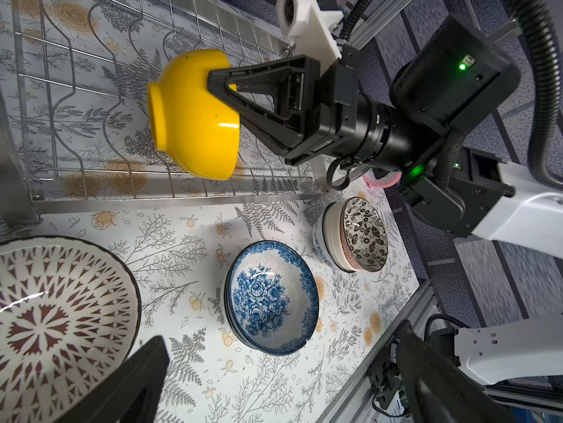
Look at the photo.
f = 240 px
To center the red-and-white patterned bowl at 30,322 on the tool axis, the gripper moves 7.6 in to the left and 2.6 in down.
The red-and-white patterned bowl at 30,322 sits 8.5 in from the gripper's fingertips.
